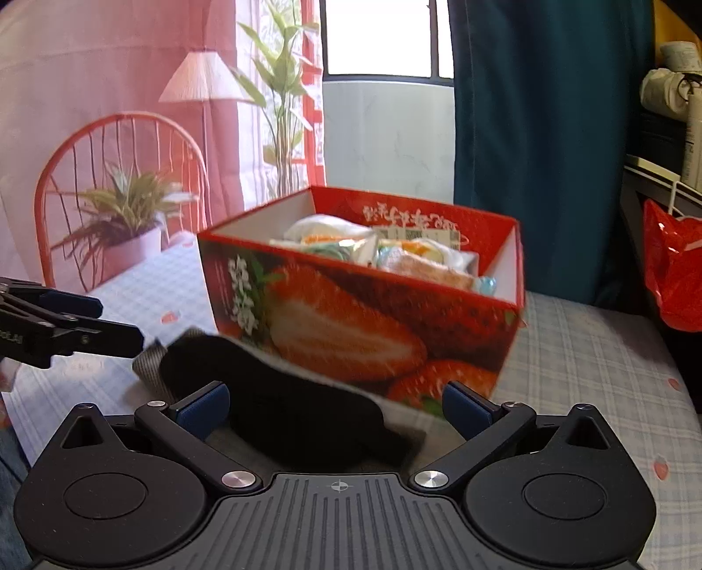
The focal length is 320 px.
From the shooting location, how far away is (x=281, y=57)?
705 millimetres

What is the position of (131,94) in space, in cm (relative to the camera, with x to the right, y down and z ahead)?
(-37.5, -39.0, 42.1)

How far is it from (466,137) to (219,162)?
0.54m

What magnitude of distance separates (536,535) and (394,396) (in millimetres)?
247

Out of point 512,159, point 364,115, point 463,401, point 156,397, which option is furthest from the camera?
point 364,115

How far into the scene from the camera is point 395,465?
21.3 centimetres

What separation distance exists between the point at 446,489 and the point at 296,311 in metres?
0.24

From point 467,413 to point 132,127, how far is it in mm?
661

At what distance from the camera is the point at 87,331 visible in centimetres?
13.9

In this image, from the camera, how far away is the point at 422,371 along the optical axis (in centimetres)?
24.9

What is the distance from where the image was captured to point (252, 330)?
0.33 metres

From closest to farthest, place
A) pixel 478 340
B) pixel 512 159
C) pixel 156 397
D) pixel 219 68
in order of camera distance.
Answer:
pixel 478 340, pixel 156 397, pixel 512 159, pixel 219 68

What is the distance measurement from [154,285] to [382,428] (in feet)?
1.42

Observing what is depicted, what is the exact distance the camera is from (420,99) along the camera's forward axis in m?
1.64

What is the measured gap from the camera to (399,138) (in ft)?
5.87

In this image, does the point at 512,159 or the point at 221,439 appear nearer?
the point at 221,439

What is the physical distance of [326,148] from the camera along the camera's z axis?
1901 mm

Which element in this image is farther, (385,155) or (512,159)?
(385,155)

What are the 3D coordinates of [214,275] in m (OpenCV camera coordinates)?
(-0.125, -0.032, 0.321)

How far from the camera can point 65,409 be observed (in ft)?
0.83

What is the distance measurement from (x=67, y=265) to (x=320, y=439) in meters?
0.53

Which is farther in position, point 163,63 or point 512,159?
point 163,63

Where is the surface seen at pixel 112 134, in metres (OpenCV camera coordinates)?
(-0.399, -0.307, 0.423)
